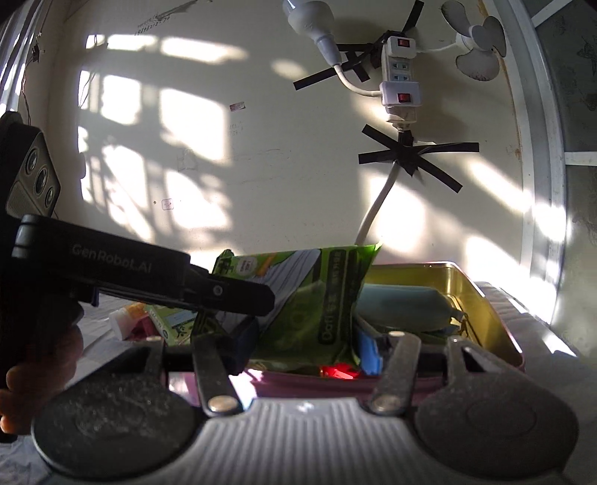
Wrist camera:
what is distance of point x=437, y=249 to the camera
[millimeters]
Roughly 479 mm.
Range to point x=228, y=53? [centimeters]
Roughly 44.1 cm.
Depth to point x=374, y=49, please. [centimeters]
About 37.8 cm.
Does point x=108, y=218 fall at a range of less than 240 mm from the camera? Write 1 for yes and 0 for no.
0
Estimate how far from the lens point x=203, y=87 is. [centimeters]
It's 46.9 cm away.
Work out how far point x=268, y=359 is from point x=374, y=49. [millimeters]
About 502 mm.
